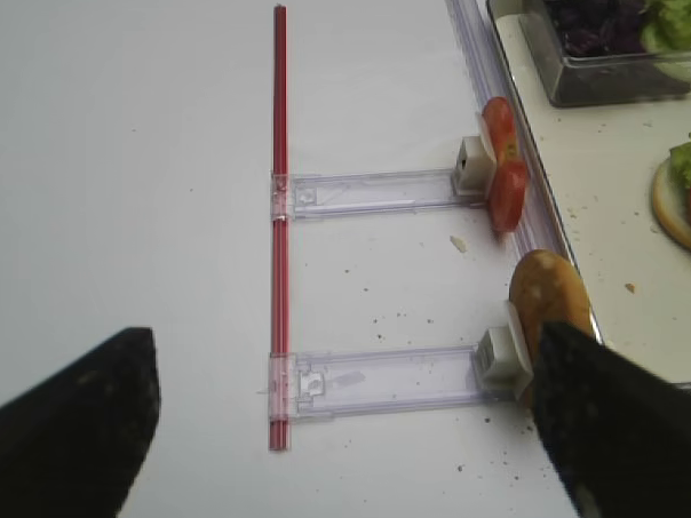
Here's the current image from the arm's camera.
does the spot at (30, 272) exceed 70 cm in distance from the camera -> No
